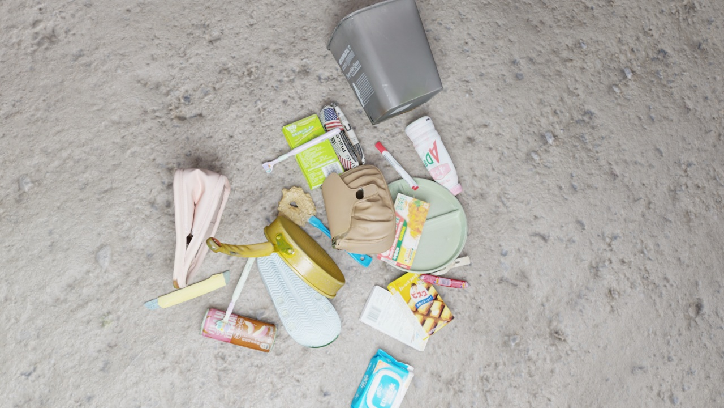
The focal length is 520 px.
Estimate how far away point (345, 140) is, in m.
1.140
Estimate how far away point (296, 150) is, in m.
1.133
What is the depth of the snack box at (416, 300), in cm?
113.3
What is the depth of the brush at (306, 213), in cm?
114.4
